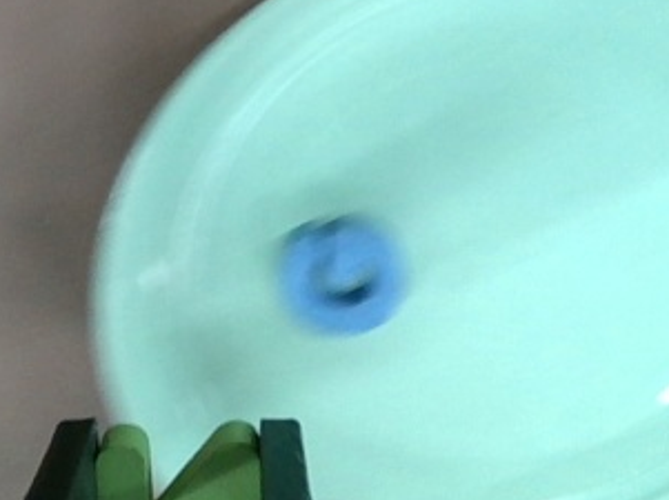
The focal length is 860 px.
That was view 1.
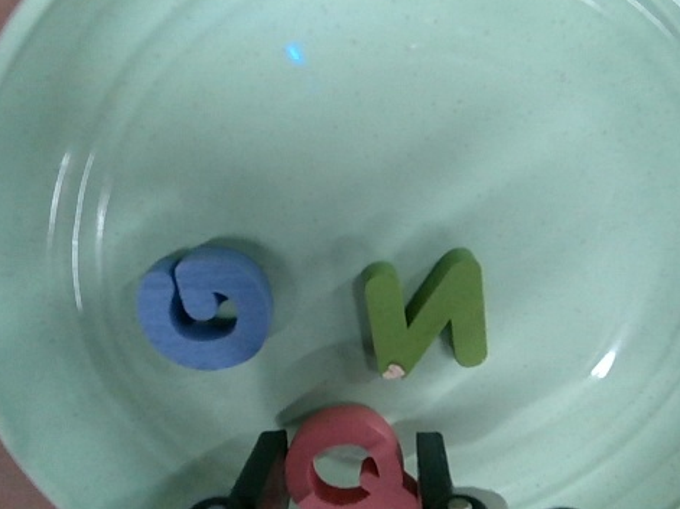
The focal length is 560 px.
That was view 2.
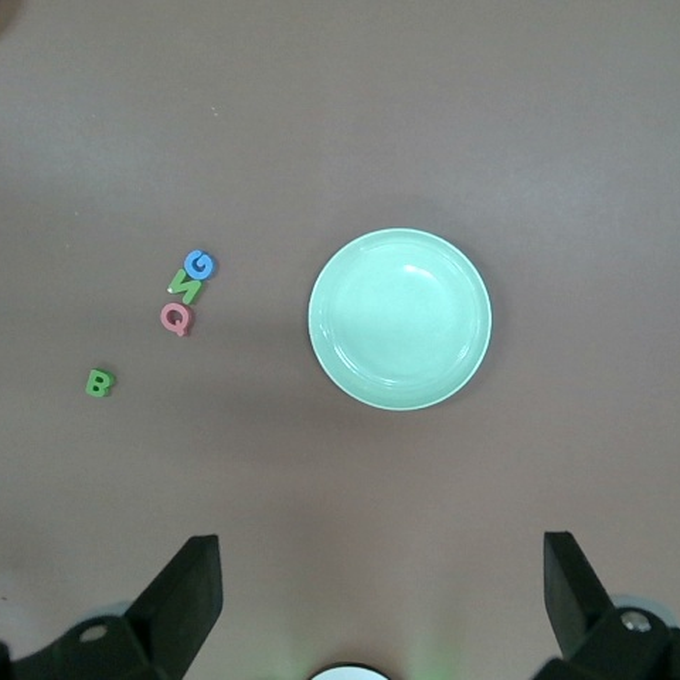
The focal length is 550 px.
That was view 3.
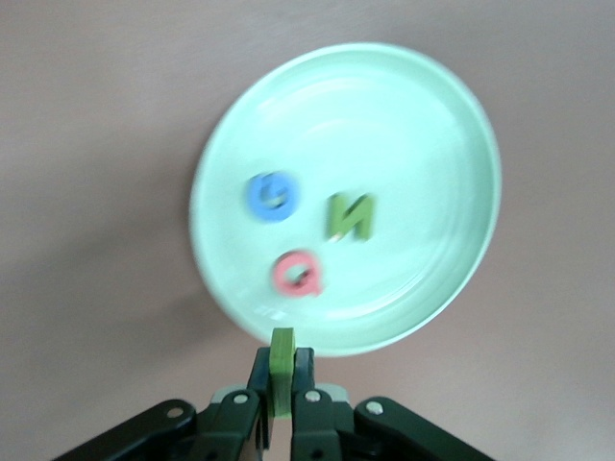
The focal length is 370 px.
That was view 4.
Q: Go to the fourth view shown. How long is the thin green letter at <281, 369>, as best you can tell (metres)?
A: 0.034 metres
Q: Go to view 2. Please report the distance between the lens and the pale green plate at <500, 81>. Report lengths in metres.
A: 0.126 metres
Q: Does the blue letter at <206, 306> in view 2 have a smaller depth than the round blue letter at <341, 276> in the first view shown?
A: Yes
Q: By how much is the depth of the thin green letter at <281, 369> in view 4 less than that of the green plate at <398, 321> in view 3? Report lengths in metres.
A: 0.480 metres
